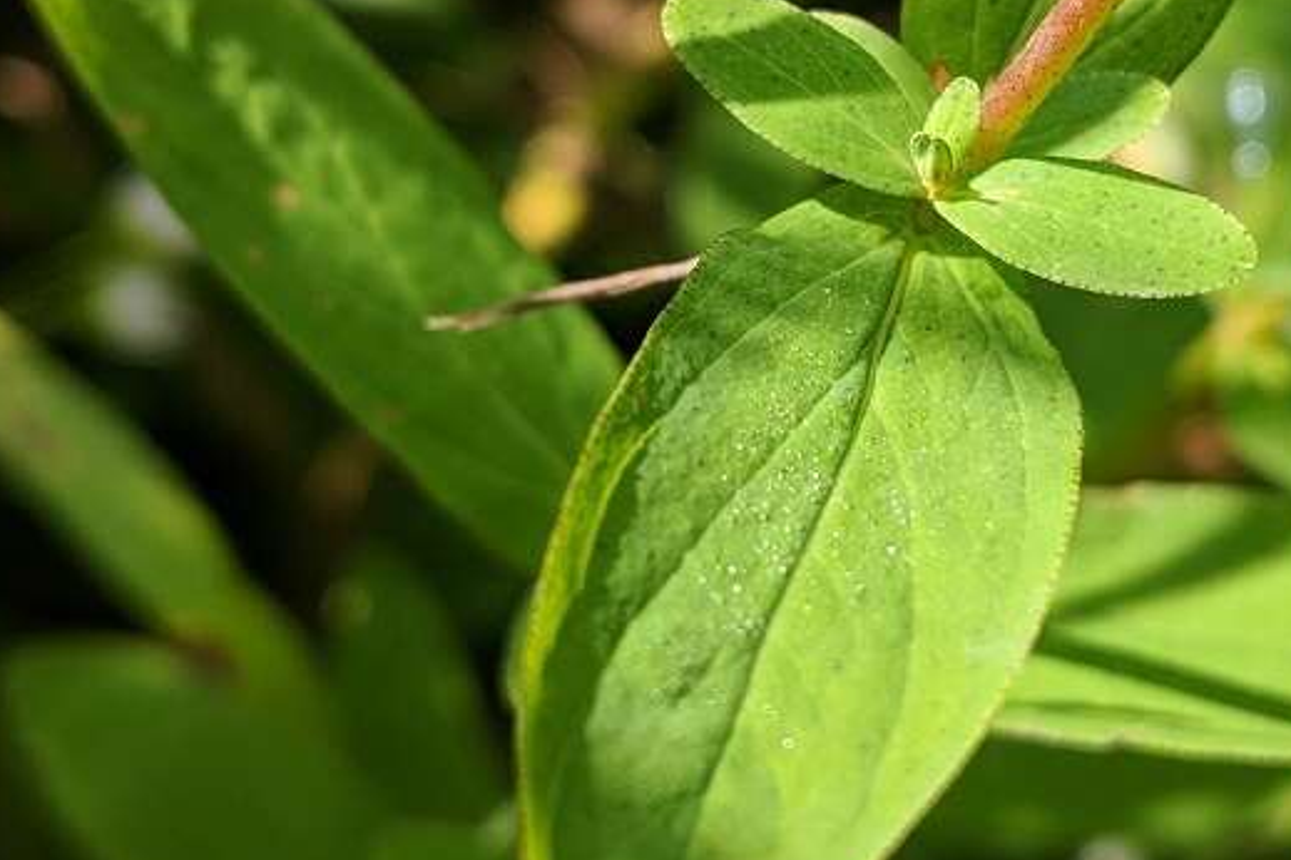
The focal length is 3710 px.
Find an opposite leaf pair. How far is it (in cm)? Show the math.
Position in the image: (934, 145)
Endpoints: (665, 18), (1249, 269)
Apparent span = sqrt((1249 - 665)^2 + (269 - 18)^2) = 636 px
Real span ≈ 2.5 cm
Distance = focal length * real span / apparent span = 3710 * 2.5 / 636 = 14.6 cm
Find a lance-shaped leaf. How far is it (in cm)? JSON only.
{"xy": [774, 622], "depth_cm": 14.7}
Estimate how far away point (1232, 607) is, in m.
0.183
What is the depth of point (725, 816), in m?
0.145
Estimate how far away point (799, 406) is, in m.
0.148
